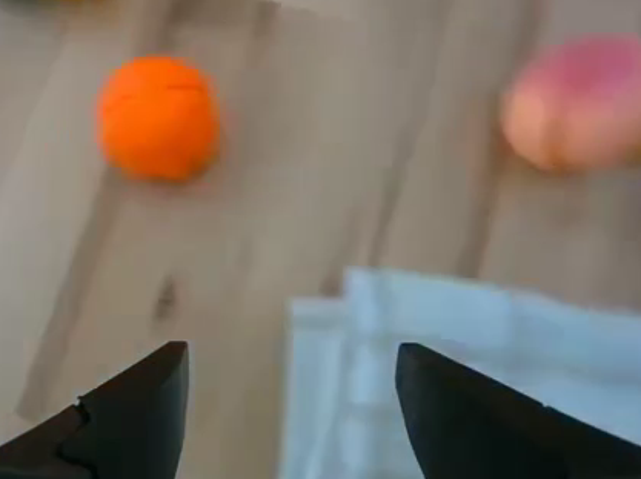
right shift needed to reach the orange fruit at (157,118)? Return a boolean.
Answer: False
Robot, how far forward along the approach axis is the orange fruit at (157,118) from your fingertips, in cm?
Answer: 11.0 cm.
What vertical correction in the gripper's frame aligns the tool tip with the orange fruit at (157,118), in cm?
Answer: Up: 4.7 cm.
